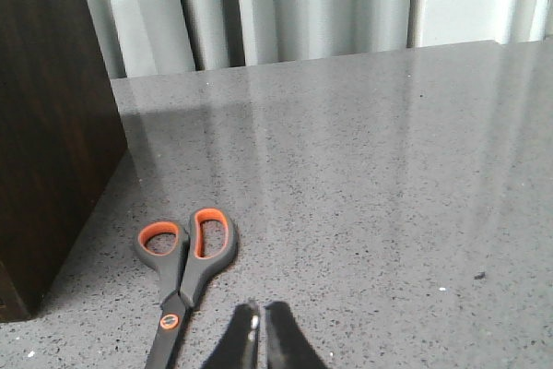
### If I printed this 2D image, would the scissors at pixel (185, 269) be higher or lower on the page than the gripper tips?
higher

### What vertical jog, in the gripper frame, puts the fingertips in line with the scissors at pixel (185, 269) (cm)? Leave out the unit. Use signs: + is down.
7

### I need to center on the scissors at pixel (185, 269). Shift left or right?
left

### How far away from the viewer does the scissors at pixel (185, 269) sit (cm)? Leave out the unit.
31

